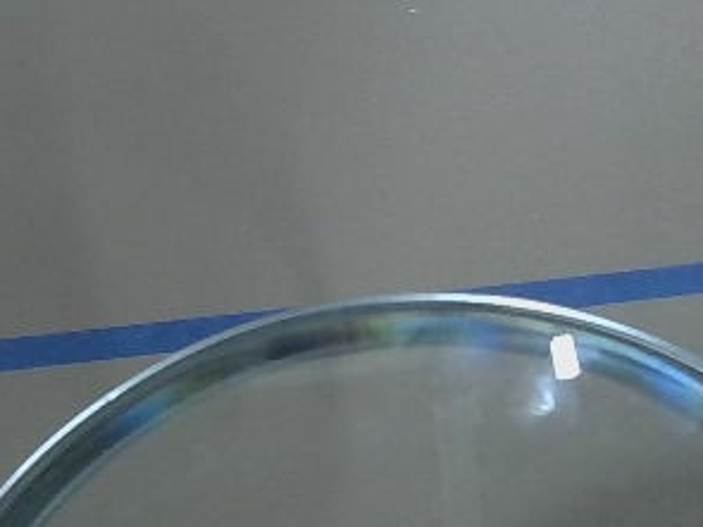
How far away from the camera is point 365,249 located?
0.362 metres

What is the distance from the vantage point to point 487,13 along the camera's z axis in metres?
0.371

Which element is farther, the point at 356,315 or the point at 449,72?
the point at 449,72

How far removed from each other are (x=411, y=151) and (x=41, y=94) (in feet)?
0.392

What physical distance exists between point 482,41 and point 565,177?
52 millimetres

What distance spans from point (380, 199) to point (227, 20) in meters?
0.075

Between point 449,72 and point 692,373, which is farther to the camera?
point 449,72

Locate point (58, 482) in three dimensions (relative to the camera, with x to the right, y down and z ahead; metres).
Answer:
(-0.054, 0.040, 0.201)

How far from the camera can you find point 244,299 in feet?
1.177

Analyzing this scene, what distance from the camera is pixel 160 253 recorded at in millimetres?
359

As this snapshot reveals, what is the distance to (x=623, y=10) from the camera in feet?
1.223

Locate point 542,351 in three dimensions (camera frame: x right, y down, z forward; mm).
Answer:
(37, 17, 213)

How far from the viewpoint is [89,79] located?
0.364m

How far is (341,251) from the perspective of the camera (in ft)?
1.186

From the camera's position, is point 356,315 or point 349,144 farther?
point 349,144

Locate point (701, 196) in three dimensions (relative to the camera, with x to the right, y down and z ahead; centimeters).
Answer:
(11.6, -2.2, 36.7)

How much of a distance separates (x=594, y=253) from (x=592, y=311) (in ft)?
0.062

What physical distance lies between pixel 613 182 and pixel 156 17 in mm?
157

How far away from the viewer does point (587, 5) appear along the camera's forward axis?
373mm

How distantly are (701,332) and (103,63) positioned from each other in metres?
0.213

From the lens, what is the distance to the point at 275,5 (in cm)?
36.9
